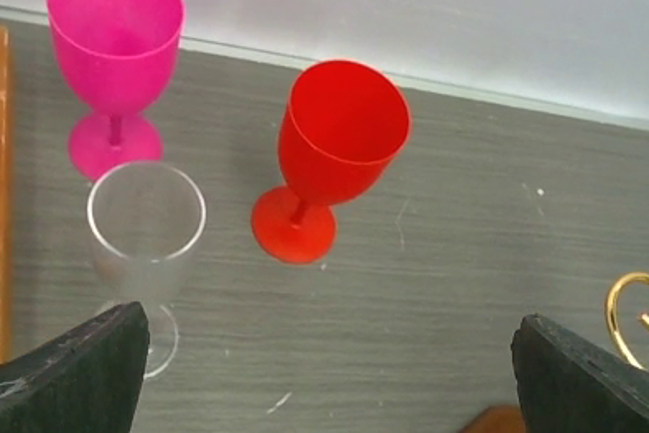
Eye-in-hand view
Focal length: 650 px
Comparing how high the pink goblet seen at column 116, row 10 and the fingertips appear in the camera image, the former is higher.
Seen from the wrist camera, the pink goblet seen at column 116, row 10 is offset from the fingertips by 0.154 meters to the left.
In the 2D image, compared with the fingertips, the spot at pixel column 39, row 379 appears lower.
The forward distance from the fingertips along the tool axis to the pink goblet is 0.329 meters.
